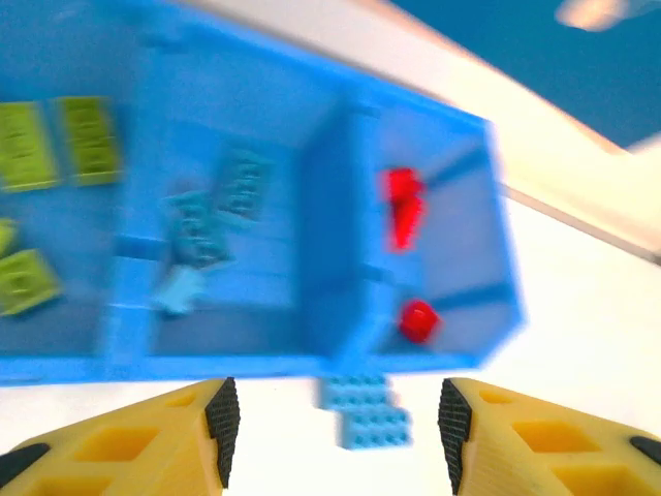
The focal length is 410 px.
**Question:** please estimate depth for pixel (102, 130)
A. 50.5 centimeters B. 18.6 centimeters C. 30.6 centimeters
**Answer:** C.

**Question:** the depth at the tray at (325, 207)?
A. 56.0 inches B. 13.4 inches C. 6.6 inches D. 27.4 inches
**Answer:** B.

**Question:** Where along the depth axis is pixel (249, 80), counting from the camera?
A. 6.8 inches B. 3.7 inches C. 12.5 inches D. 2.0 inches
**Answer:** C.

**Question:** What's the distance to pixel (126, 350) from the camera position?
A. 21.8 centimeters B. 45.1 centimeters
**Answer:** A.

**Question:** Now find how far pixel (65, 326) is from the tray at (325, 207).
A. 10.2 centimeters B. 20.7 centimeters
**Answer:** B.

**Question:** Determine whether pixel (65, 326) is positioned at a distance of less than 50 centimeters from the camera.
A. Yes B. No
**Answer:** A.

